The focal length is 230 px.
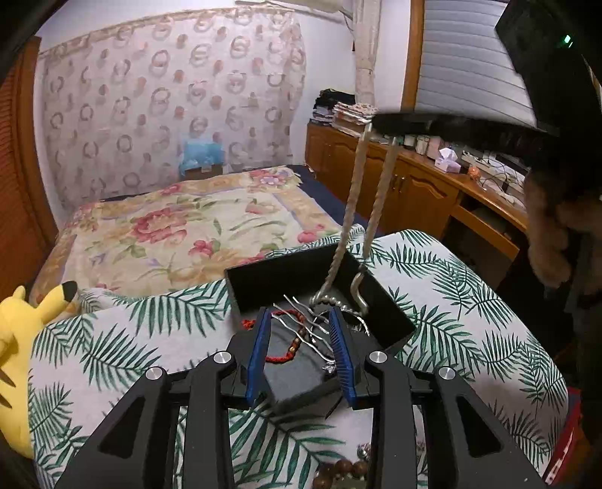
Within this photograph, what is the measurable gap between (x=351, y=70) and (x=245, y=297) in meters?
2.355

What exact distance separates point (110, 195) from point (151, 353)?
196.3 cm

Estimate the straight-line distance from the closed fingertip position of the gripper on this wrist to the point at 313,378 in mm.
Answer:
93

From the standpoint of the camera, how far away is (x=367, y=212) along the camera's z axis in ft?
5.283

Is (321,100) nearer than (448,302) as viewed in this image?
No

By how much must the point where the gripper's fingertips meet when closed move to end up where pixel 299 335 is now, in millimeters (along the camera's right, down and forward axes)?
(-1, 43, 86)

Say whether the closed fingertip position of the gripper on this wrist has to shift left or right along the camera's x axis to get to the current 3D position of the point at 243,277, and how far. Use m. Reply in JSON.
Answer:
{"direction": "left", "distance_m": 0.054}

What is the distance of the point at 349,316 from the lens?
0.764 ft

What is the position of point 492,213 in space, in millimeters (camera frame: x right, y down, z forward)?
(1039, -234, 924)

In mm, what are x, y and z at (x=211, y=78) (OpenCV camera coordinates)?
(-694, -1377, 1296)

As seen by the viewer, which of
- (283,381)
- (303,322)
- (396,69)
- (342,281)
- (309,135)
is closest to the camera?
(283,381)

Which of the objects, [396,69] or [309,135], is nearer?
[396,69]

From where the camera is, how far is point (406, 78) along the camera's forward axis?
1.268m

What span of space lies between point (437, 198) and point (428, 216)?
0.123 meters

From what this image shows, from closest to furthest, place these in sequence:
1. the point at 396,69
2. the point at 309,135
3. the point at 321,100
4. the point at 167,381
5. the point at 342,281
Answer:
the point at 167,381 < the point at 342,281 < the point at 396,69 < the point at 321,100 < the point at 309,135

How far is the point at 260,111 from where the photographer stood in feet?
5.366

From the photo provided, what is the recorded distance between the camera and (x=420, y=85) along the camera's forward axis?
4.121 feet

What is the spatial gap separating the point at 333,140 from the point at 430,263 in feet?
5.501

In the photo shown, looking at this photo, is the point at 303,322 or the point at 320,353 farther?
the point at 303,322

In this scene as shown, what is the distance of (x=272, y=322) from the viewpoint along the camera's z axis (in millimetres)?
228

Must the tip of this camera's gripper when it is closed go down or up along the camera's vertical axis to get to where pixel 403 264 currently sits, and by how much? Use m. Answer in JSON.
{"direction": "up", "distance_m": 0.023}

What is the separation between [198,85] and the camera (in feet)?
4.240

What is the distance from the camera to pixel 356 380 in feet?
0.231

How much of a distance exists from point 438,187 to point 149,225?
1.426 m

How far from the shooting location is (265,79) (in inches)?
57.84

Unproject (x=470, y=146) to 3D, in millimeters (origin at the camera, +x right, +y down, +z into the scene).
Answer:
(72, -47, 71)

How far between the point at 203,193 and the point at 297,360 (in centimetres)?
107.8
